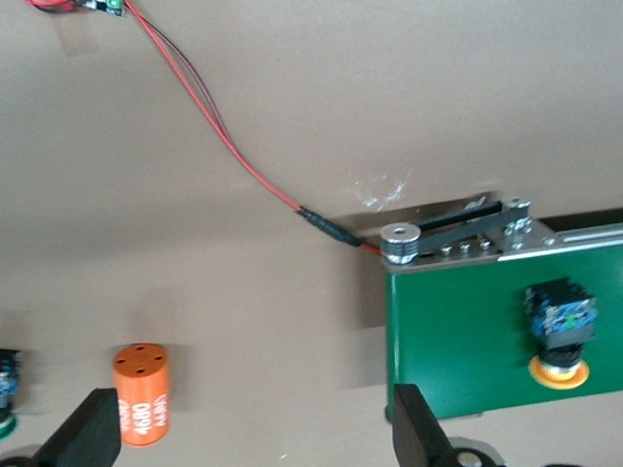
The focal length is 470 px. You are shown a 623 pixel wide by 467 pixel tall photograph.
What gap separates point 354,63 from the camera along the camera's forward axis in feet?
1.091

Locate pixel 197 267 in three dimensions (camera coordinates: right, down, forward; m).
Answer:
(-0.096, 0.028, 0.385)

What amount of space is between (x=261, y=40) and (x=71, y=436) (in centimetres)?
27.4

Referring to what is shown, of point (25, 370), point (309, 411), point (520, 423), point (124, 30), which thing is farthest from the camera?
point (520, 423)

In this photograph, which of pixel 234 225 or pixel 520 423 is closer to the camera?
pixel 234 225

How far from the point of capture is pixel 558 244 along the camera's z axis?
1.146 ft

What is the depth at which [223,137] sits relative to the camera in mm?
340

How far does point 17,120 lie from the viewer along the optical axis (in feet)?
1.033

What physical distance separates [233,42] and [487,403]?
35.0 centimetres

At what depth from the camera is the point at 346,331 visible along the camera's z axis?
436 mm

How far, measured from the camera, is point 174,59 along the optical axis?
313 mm

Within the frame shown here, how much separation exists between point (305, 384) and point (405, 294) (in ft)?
0.561

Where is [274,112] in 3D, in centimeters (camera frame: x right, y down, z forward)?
(-2.8, -8.9, 33.9)

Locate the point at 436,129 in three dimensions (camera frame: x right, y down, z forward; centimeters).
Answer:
(9.6, -8.1, 36.3)

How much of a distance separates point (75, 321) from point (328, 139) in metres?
0.265

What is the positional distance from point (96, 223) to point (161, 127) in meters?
0.095

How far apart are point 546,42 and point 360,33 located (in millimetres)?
141

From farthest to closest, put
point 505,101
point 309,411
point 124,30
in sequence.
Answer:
point 309,411
point 505,101
point 124,30

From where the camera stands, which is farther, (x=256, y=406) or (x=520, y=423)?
(x=520, y=423)

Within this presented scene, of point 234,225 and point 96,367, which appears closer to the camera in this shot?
point 234,225

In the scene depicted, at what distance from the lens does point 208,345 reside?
422mm

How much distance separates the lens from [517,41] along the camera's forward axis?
34.2cm

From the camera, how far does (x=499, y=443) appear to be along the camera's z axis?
535 millimetres
